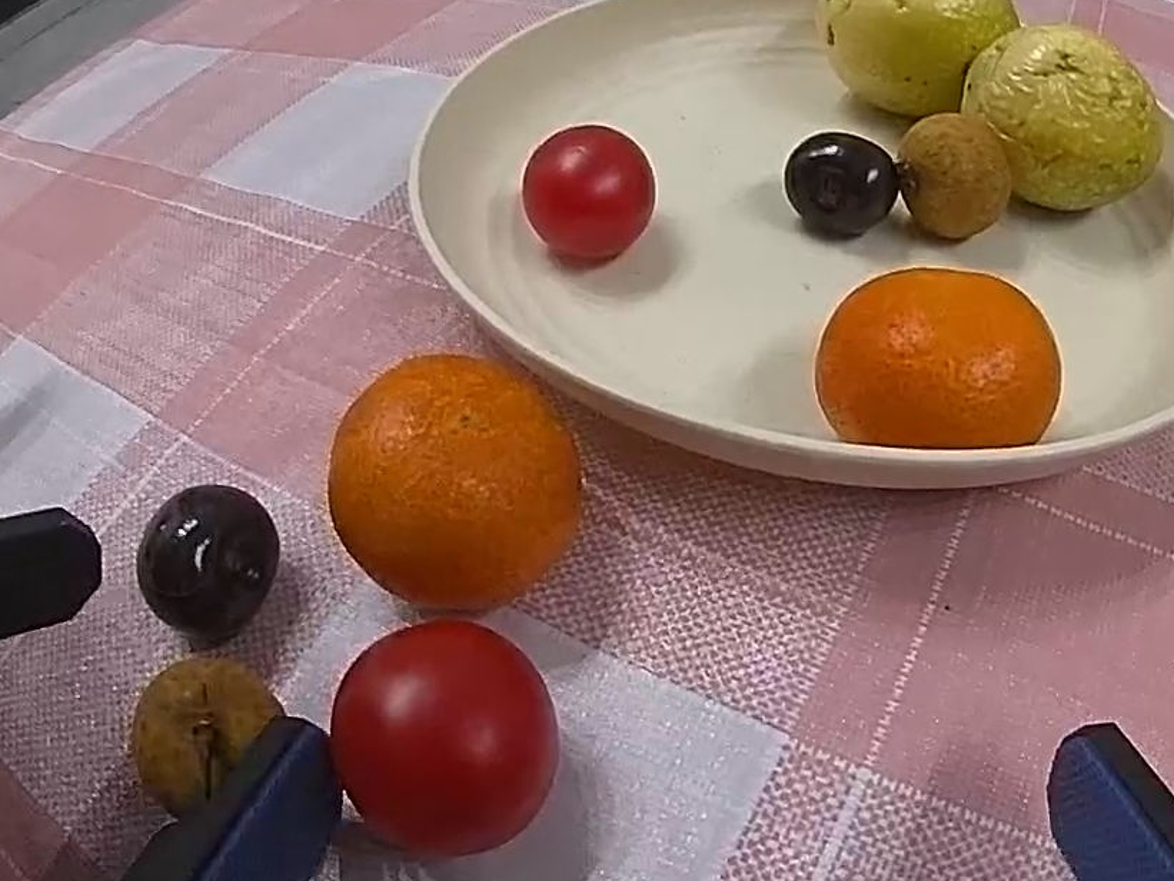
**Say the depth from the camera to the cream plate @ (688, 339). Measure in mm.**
roughly 175 mm

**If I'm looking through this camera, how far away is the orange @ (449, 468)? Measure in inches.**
roughly 4.7 in

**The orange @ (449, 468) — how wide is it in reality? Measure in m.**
roughly 0.039 m

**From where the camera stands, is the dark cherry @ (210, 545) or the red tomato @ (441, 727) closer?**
the red tomato

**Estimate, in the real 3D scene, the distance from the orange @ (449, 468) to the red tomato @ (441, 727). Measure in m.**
roughly 0.037 m

